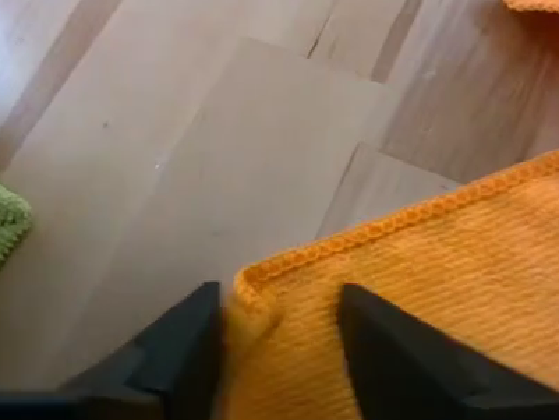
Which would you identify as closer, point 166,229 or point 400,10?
point 166,229

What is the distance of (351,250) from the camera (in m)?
0.111

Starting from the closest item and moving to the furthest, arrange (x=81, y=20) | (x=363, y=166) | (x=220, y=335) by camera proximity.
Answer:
(x=220, y=335), (x=363, y=166), (x=81, y=20)

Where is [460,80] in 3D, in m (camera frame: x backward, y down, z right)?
(-0.131, -0.036, 0.050)

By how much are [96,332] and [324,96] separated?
87 millimetres

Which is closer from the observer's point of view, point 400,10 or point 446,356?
point 446,356

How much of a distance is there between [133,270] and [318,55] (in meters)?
0.081

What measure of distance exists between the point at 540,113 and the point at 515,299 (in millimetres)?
53

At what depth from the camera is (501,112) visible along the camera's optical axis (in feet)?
0.416

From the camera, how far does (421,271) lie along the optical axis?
10.9 centimetres

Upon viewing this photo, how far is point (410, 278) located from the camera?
0.355 ft

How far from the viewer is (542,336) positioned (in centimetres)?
10.4

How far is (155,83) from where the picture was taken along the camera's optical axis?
133 mm

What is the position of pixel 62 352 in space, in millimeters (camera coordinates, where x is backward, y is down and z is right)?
(-105, 35, -53)

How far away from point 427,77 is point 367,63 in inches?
0.67

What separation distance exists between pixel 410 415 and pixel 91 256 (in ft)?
0.277

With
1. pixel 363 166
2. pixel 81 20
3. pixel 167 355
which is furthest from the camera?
pixel 81 20

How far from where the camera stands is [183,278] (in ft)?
0.366

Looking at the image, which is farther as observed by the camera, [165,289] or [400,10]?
[400,10]

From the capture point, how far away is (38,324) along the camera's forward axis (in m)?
0.108

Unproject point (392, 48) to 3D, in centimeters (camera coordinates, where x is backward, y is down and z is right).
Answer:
(-13.5, -4.7, 3.2)

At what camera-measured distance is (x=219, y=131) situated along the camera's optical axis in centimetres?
12.6

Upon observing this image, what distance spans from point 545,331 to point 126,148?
114 mm
